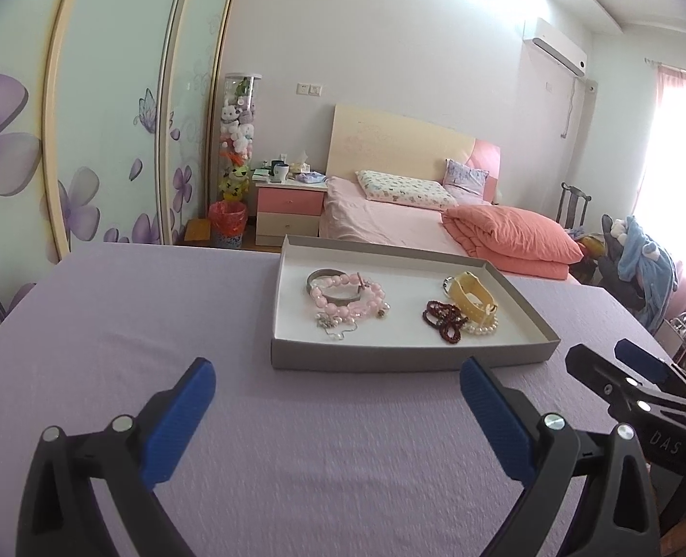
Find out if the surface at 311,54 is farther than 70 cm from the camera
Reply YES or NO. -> YES
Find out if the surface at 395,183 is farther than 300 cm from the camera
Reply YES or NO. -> NO
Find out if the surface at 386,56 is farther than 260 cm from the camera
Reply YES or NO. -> NO
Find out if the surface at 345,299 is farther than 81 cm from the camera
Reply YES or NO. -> NO
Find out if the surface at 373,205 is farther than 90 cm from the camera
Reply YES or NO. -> YES
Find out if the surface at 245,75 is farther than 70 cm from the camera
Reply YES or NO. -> YES
